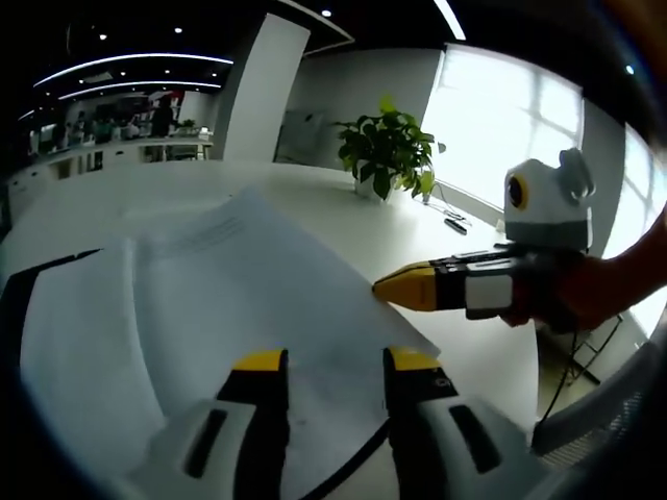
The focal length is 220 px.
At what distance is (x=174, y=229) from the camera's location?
0.753ft

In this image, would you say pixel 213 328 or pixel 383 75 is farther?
pixel 383 75

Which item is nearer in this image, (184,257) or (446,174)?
(184,257)

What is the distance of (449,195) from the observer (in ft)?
6.513

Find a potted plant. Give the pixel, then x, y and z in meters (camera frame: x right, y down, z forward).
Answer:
[386, 152], at (0.154, -0.305, 0.628)

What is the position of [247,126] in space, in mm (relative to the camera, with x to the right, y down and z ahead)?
(-1091, -1514, 2223)

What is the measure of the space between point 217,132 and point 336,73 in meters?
2.015

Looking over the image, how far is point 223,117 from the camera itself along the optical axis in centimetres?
211.7

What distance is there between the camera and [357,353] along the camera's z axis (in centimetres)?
13.2

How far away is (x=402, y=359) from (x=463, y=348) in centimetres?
15.7

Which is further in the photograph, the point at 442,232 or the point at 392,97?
the point at 392,97

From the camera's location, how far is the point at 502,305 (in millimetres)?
103

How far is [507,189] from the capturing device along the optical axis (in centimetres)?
13.3

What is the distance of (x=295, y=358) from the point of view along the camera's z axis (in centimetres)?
13.2

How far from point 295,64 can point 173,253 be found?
3134 mm

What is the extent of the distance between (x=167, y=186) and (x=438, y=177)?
92.50 inches

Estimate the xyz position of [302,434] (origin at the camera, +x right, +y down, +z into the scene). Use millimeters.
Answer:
(-19, 101, 87)

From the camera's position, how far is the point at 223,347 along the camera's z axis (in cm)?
12.4
